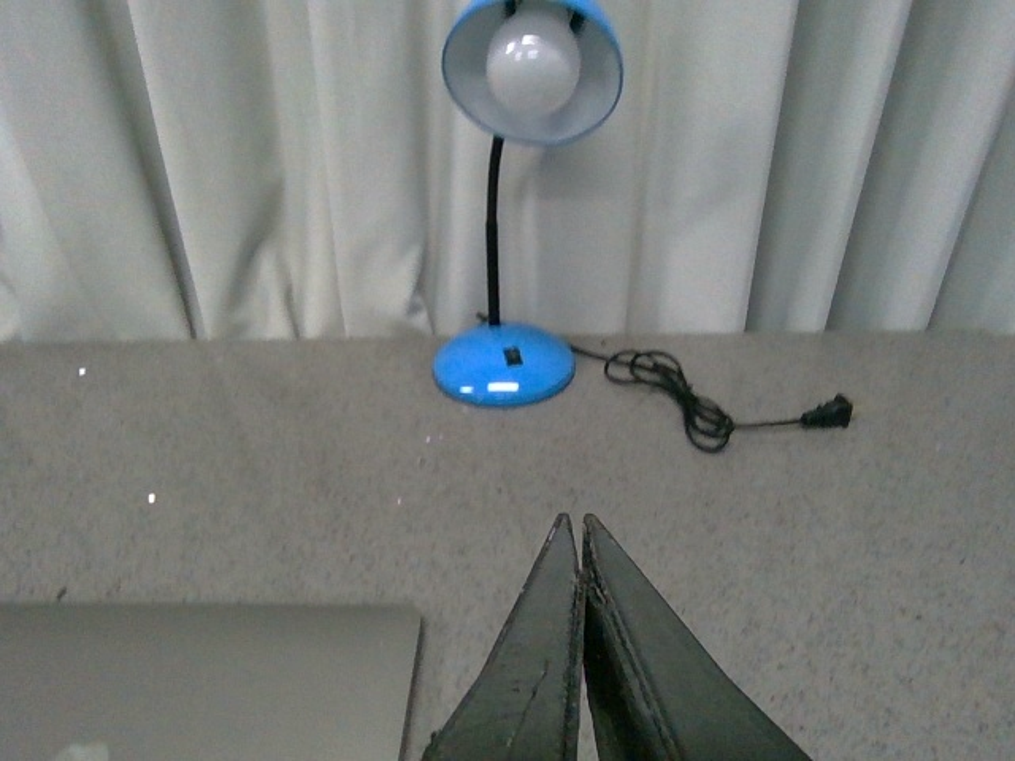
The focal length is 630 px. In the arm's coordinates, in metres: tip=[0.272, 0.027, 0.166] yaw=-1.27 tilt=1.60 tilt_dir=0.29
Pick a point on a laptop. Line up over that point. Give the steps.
Laptop: at (206, 682)
Spot straight below the gripper: below the picture
Offset right in the picture: about -0.186 m
Offset up in the picture: about 0.147 m
Picture right, in the arm's axes = (cos(yaw), sin(yaw)) = (cos(-1.27), sin(-1.27)) = (0.296, -0.955)
Picture up, in the arm's axes = (-sin(yaw), cos(yaw)) = (0.955, 0.296)
Move = offset right * picture right + offset up * picture up = -0.186 * (0.296, -0.955) + 0.147 * (0.955, 0.296) = (0.085, 0.221) m
Target = tip + move = (0.272, 0.027) + (0.085, 0.221) = (0.357, 0.248) m
Length of the move = sqrt(0.085^2 + 0.221^2) = 0.237 m
Lined up before the move (within 0.02 m)? 0.237 >= 0.02, so no
